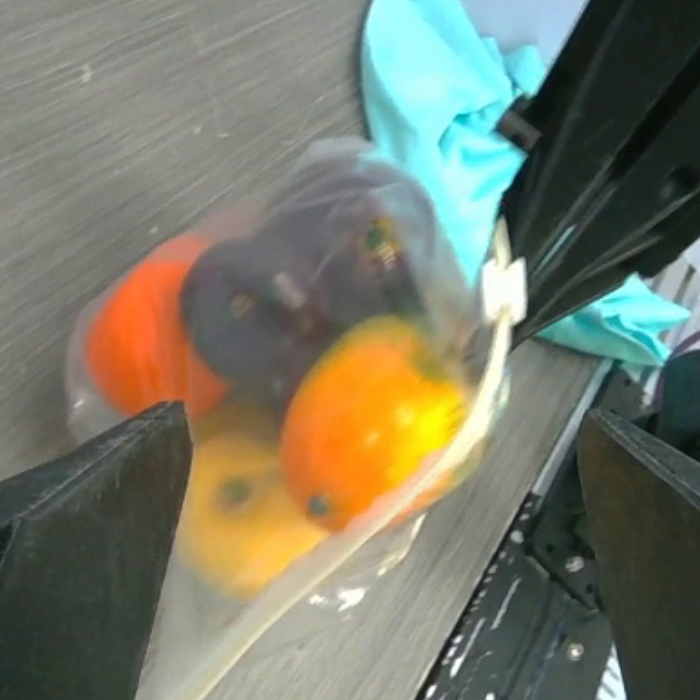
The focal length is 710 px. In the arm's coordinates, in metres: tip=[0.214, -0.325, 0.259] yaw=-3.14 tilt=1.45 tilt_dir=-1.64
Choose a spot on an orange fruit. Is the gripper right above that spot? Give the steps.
Orange fruit: at (382, 404)
Going straight down, the gripper lands at: (113, 605)
Gap right in the picture ≈ 0.028 m
Gap up in the picture ≈ 0.031 m
Picture right, in the arm's axes = (cos(yaw), sin(yaw)) = (cos(-3.14), sin(-3.14)) = (-1.000, -0.002)
Picture up, in the arm's axes = (-sin(yaw), cos(yaw)) = (0.002, -1.000)
Move = gap right × picture right + gap up × picture up = 0.028 × (-1.000, -0.002) + 0.031 × (0.002, -1.000) = (-0.028, -0.031) m
Target = tip + move = (0.214, -0.325) + (-0.028, -0.031) = (0.186, -0.356) m
Length of the move = √((-0.028)² + (-0.031)²) = 0.042 m
Lined up (within 0.02 m)? 0.042 ≥ 0.02, so no
